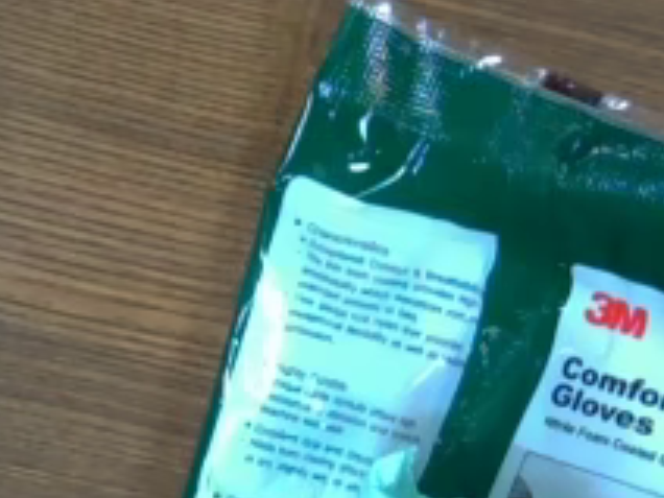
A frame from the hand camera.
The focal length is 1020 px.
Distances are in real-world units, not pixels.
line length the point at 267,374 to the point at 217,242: 1.4 in
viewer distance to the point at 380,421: 9.7 in
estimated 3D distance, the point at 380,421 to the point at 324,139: 2.7 in
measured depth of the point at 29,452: 9.2 in
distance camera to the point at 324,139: 9.9 in
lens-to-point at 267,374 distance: 9.4 in
